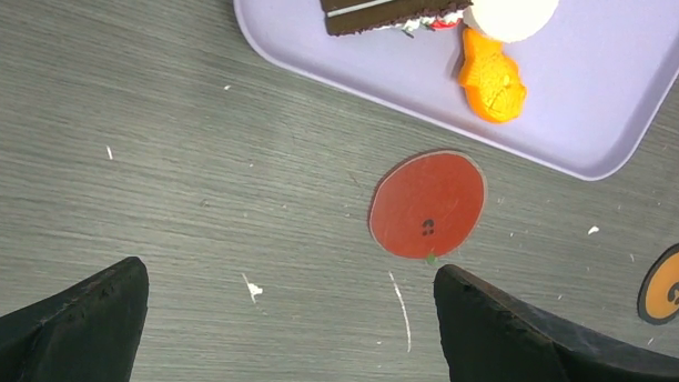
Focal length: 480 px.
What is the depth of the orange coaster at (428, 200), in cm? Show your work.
Actual span ≈ 7.6 cm
Opposite edges: (412, 258), (442, 151)
Apparent span = √((442 − 412)² + (258 − 151)²) = 111 px
Depth = focal length × actual span ÷ apparent span = 480 × 7.6 ÷ 111 = 32.9 cm
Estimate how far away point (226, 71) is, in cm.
24.8
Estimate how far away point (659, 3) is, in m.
0.312
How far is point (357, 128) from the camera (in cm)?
28.4
